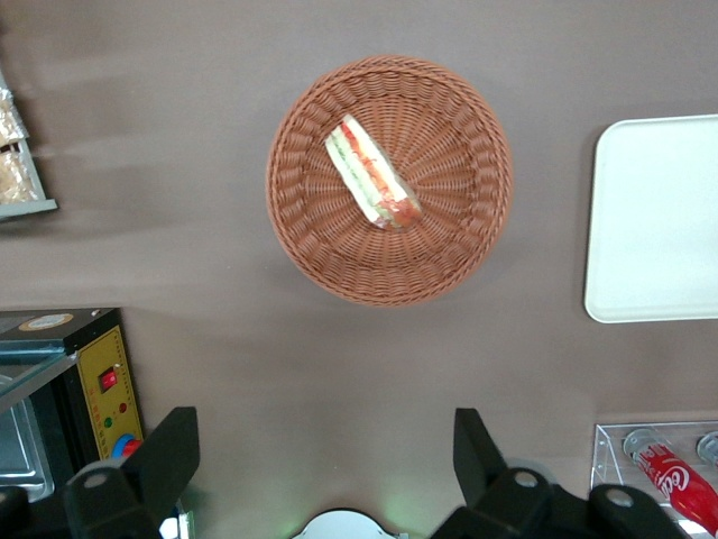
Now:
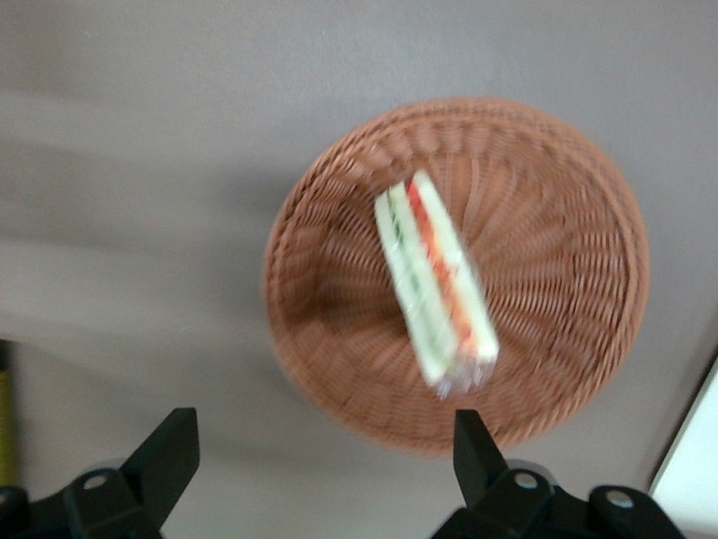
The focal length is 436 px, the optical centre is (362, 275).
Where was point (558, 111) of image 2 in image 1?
[425, 56]
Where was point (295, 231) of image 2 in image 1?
[280, 172]
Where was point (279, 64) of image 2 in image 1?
[247, 76]
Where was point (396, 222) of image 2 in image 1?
[339, 148]
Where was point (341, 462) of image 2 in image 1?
[358, 341]
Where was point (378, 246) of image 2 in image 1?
[335, 171]
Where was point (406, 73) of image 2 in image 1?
[325, 60]
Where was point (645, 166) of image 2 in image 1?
[493, 74]
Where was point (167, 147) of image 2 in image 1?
[192, 147]
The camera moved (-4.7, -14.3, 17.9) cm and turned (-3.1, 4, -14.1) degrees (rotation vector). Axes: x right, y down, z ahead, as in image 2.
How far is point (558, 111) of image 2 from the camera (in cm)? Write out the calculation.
In image 1: (425, 56)
Lens distortion: small
Without the rotation = (425, 56) rotated by (3.1, -4, 14.1) degrees = (451, 48)
Shift in x = 451 - 558 = -107 px
Pixels from centre = 451 - 362 = 89 px
Depth = (focal length * move right - pixels from centre * move ahead) / shift = (436 * (-4.7) - 89 * 17.9) / (-107) = (-2049.2 - 1593.1) / (-107) = -3642.3 / (-107) = 34.0 cm
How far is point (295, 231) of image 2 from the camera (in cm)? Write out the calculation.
In image 1: (280, 172)
Lens distortion: small
Without the rotation = (280, 172) rotated by (3.1, -4, 14.1) degrees = (278, 124)
Shift in y = 124 - 231 = -107 px
Pixels from centre = 124 - 275 = -151 px
Depth = (focal length * move down - pixels from centre * move ahead) / shift = (436 * (-14.3) - (-151) * 17.9) / (-107) = (-6234.8 - (-2702.9)) / (-107) = -3531.9 / (-107) = 33.0 cm
